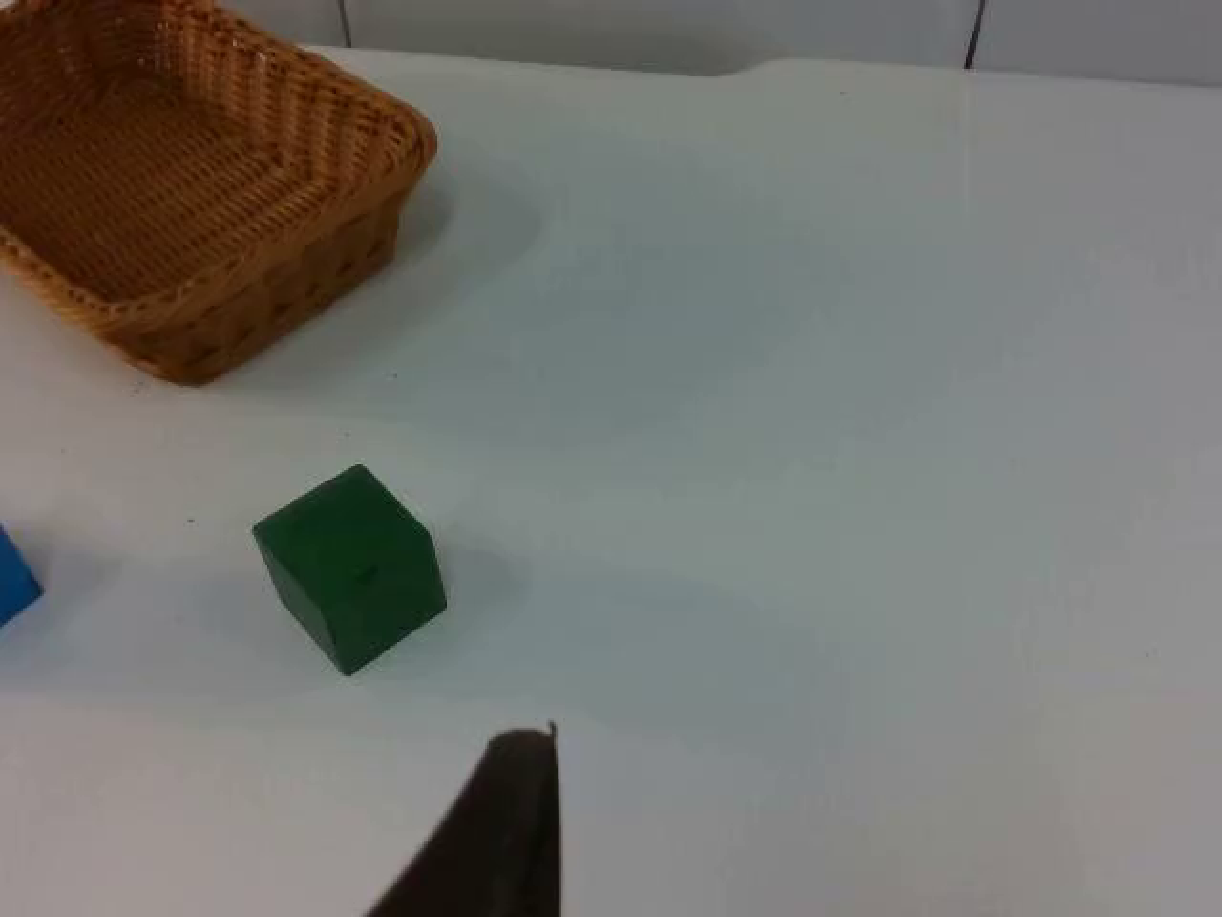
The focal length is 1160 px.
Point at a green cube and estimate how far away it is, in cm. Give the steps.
Position in the image: (350, 558)
Edge pixels: (305, 495), (403, 637)
Apparent size = √((403 − 305)² + (637 − 495)²) = 173 px
Actual size ≈ 6.6 cm
Depth = focal length × actual size / apparent size = 1160 × 6.6 / 173 = 44.3 cm
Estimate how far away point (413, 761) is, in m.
0.423
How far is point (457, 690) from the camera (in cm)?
44.1
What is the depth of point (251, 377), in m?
0.553
